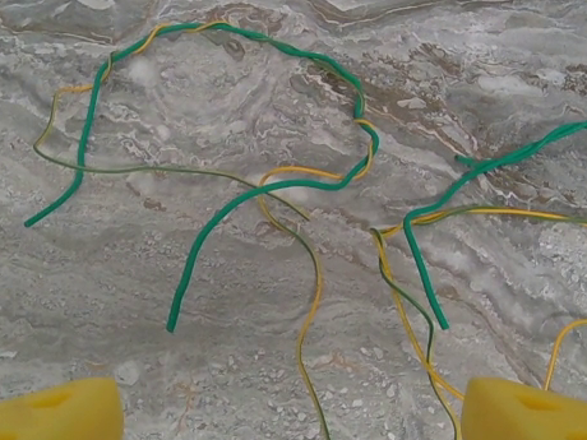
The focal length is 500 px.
which nearer the spot at (437, 342) vs the spot at (194, 0):
The spot at (437, 342)
3D distance between the spot at (551, 333) and the spot at (175, 410):
0.173 m
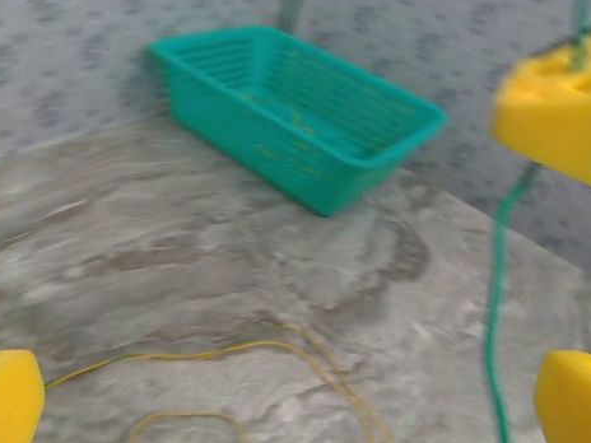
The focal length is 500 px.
which nearer the spot at (46, 297) vs the spot at (162, 94):
The spot at (46, 297)
3D distance between the spot at (38, 65) and the spot at (8, 368):
0.554 m
